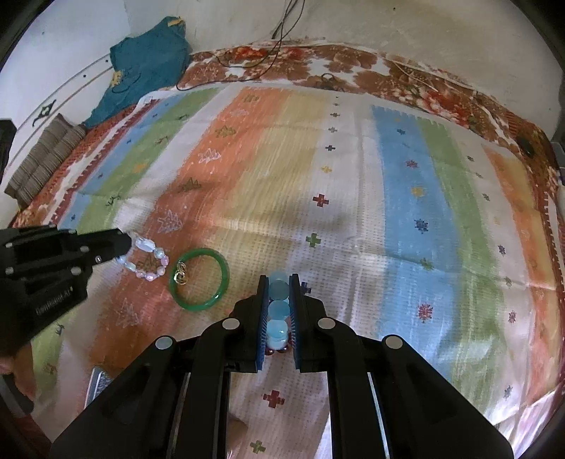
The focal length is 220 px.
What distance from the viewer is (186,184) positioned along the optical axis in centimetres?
30.1

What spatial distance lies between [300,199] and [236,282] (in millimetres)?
128

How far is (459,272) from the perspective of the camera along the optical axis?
0.207 m

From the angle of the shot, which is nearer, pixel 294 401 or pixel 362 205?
pixel 294 401

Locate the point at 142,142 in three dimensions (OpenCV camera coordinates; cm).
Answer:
(-30.9, -19.7, 38.1)

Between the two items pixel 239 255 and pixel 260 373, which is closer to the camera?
pixel 260 373

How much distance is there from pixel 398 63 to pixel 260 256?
751 mm

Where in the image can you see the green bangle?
[200, 279]

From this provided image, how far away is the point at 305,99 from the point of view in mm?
424

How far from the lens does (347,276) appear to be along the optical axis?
21.7 centimetres

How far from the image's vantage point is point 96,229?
26.4 cm

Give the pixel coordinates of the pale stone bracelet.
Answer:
(147,260)

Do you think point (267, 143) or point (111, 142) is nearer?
point (267, 143)

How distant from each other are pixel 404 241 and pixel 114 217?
0.421m

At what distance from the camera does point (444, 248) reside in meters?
0.226

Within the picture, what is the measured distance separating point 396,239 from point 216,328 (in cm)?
23.1

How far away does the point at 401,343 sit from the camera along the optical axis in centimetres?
6.3

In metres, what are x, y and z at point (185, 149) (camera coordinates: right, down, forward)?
(-0.174, -0.147, 0.345)

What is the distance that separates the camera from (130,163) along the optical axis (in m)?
0.343
